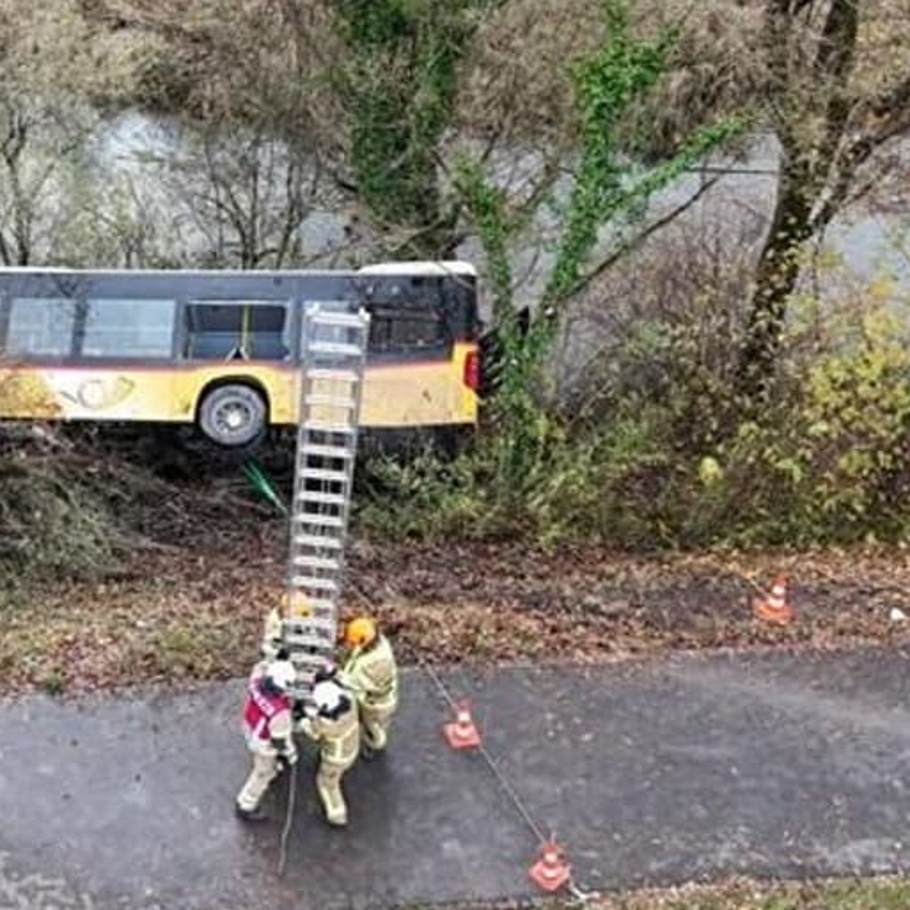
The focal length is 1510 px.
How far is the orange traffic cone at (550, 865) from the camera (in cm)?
935.9
